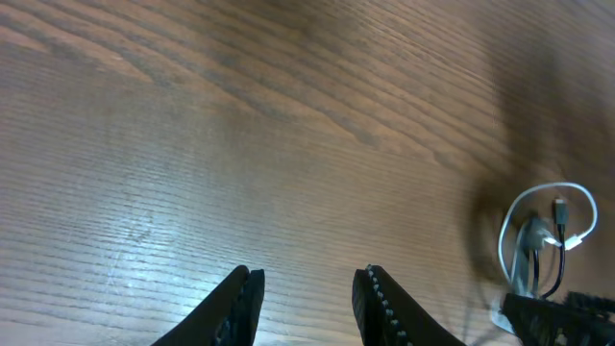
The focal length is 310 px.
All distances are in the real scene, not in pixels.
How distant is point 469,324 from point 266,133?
0.970ft

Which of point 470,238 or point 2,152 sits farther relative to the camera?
point 470,238

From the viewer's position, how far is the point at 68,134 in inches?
8.08

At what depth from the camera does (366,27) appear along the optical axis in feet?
0.843

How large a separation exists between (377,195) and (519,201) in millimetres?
172

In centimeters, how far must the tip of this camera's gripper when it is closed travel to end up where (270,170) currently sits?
16.0

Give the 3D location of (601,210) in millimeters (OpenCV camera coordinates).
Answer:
(351, 45, 372)

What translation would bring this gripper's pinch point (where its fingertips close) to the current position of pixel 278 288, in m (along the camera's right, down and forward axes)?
(-0.026, 0.063, 0.167)

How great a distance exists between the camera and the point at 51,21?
0.195 meters

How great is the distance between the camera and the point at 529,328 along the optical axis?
8.87 inches

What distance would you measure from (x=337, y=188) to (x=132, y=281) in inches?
6.80

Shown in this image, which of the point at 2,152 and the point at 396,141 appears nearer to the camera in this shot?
the point at 2,152

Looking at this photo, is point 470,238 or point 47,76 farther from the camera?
point 470,238

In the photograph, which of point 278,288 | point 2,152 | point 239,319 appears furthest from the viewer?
point 278,288

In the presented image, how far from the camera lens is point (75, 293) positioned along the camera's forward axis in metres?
0.218

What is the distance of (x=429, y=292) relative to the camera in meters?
0.311

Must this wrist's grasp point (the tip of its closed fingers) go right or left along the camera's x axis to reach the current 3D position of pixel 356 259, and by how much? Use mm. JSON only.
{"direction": "right", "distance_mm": 43}

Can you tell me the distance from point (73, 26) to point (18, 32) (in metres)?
0.029

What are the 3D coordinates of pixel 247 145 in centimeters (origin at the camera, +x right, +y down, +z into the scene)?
(-4.8, -2.1, 24.1)

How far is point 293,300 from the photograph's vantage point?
0.268 metres

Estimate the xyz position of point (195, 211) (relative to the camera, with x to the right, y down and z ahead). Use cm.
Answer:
(-8.6, 2.9, 23.5)

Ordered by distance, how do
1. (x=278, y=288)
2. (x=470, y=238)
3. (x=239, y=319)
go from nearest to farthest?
(x=239, y=319), (x=278, y=288), (x=470, y=238)

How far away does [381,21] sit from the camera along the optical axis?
26.0 cm

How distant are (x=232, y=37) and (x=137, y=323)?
0.225 metres

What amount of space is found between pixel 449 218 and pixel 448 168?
5.0 centimetres

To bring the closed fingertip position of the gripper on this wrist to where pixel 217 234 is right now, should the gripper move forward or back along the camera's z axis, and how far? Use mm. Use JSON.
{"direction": "forward", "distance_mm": 147}

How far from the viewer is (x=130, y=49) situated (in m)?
0.210
